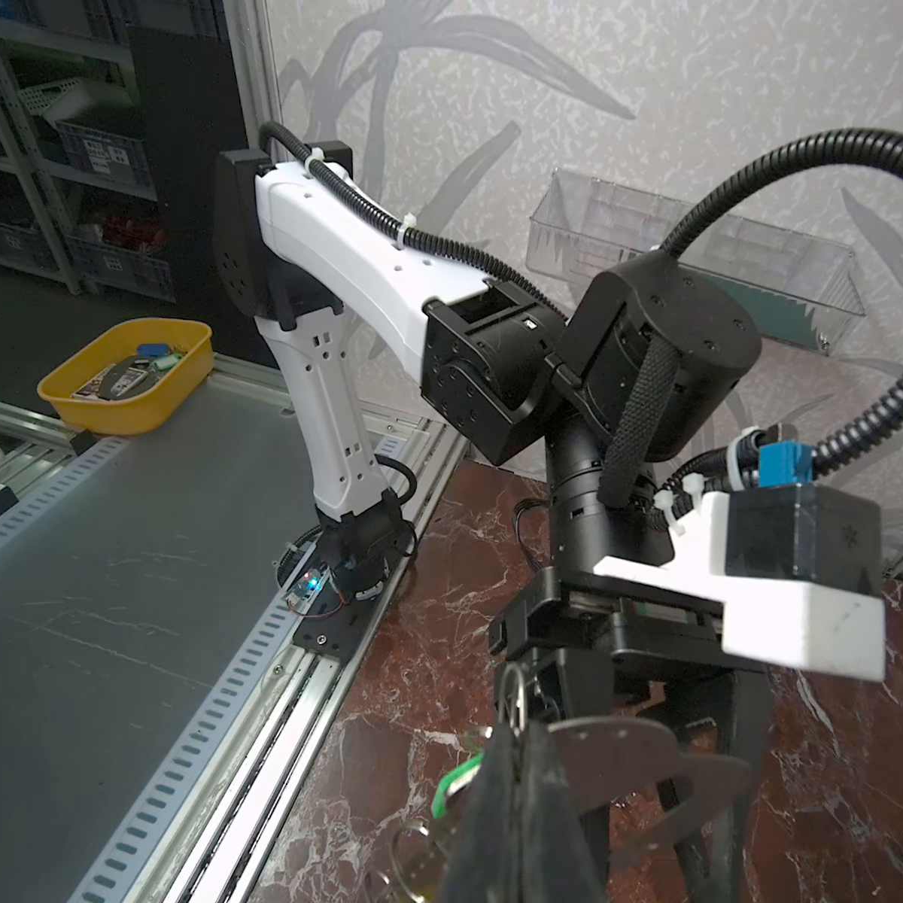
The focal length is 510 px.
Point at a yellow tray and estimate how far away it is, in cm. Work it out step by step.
Position in the image: (118, 418)
Endpoints: (72, 423), (204, 324)
Size in pixels = sqrt((204 - 72)**2 + (423 - 324)**2) = 165 px
True size ~ 25.2 cm
Distance = focal length * true size / size in pixels = 510 * 25.2 / 165 = 77.9 cm
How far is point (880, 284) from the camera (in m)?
0.600
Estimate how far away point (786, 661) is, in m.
0.127
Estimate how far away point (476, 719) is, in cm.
54.5
